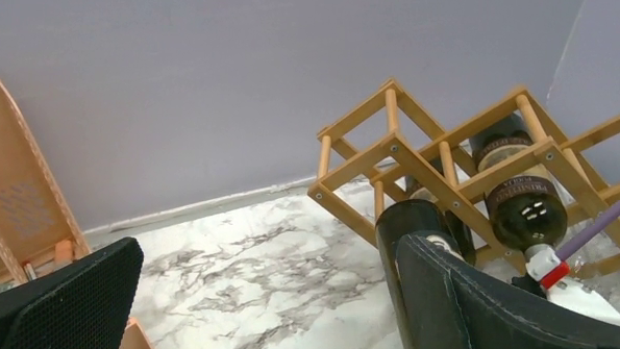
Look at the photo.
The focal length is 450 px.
Which side of the image is free of the wine rack at (554, 151), right or left?
left
If I tell the robot to shift its gripper leftward in the camera frame, will that help it reach the wine bottle at (524, 204)?
no
If the wine rack at (554, 151) were pushed a little toward the right edge of the frame, would it get farther from the centre?
yes
